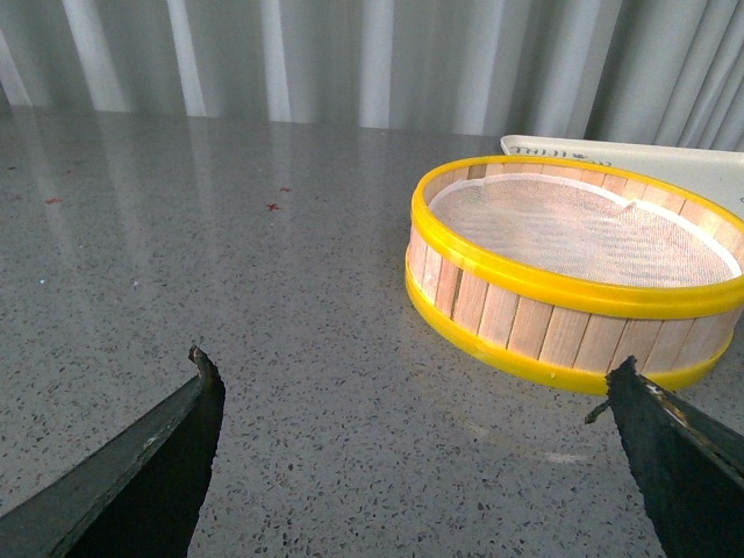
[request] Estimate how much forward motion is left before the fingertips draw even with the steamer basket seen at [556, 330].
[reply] 4.6 inches
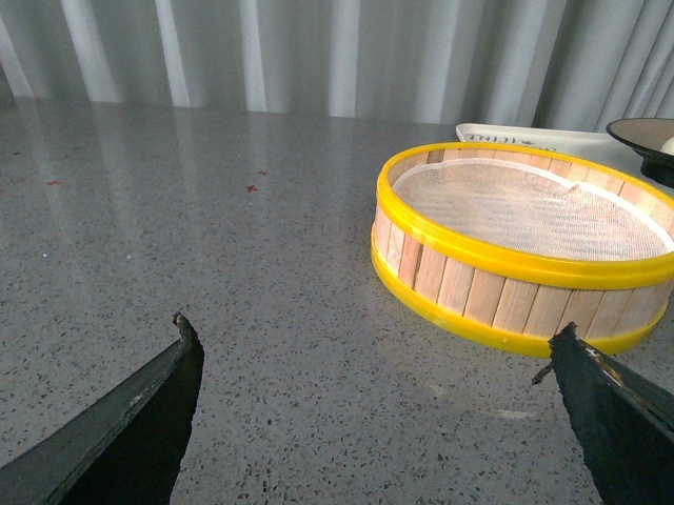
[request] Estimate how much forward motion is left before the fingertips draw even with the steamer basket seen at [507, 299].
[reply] 4.7 inches
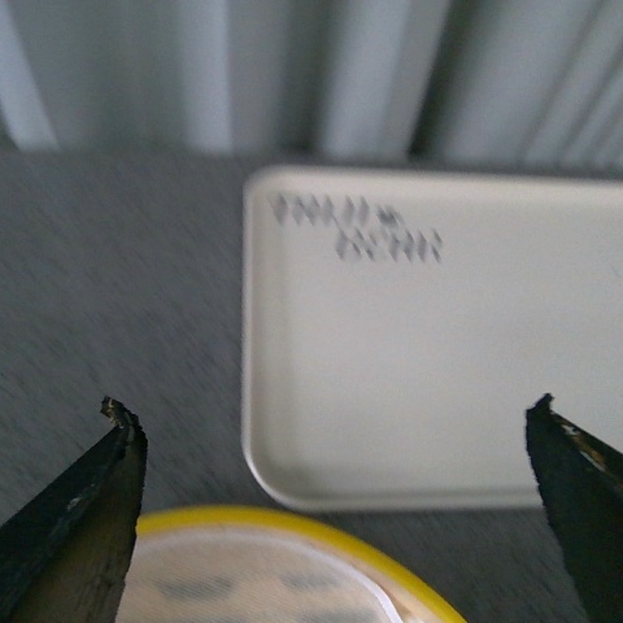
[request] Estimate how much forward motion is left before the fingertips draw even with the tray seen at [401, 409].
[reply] 6.0 inches
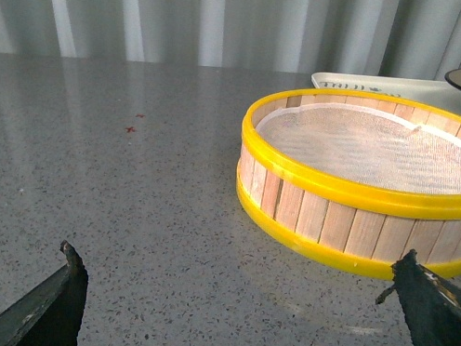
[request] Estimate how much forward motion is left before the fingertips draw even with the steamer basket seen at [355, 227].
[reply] 4.7 inches
